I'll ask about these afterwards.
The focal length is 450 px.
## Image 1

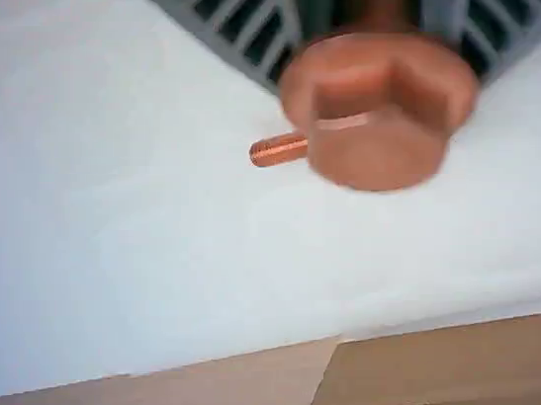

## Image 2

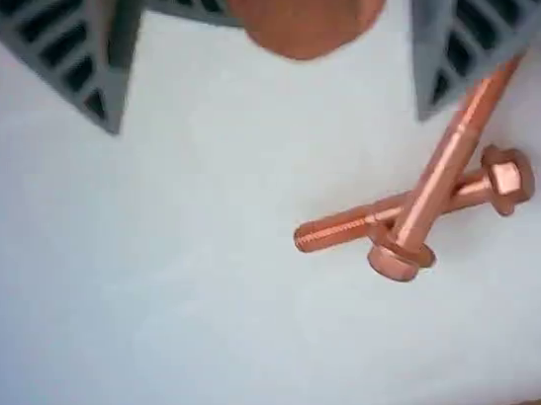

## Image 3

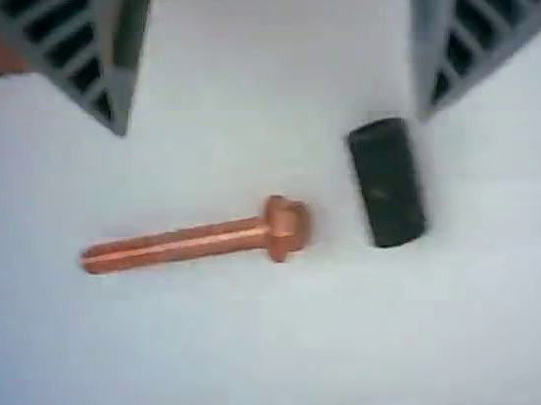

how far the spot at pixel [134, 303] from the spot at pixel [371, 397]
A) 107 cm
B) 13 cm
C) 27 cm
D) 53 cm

B

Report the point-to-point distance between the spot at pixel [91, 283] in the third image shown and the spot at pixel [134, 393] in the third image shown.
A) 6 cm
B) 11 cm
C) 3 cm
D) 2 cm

A

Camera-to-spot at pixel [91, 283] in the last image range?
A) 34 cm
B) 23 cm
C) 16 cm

B

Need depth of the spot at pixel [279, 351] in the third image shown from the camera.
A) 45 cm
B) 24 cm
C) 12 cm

B

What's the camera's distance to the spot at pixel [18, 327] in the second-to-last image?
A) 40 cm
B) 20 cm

B

